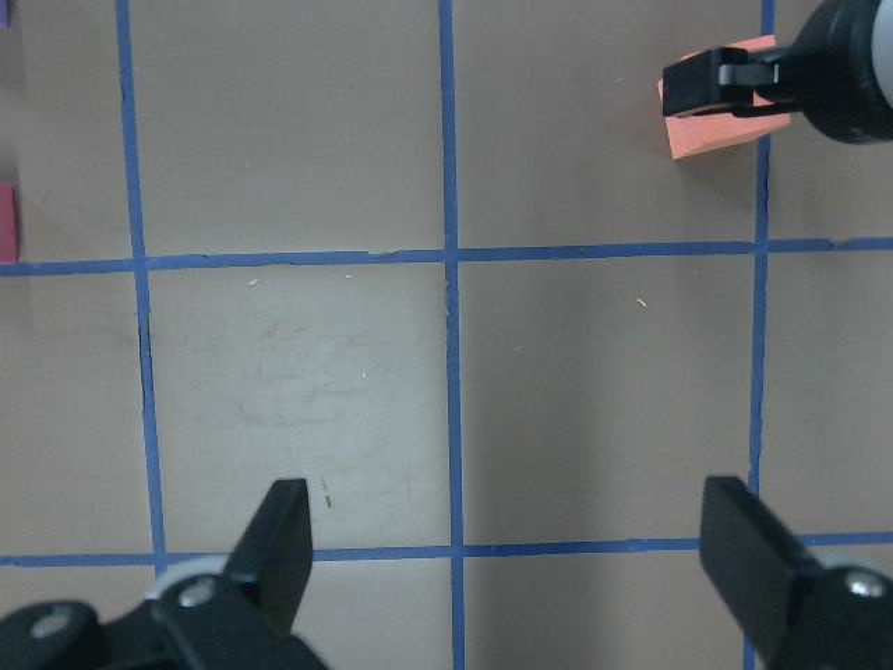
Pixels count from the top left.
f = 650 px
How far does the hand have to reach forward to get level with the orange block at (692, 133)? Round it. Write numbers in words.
thirty-two centimetres
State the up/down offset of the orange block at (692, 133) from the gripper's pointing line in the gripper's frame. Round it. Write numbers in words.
up by eleven centimetres
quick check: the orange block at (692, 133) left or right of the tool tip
right
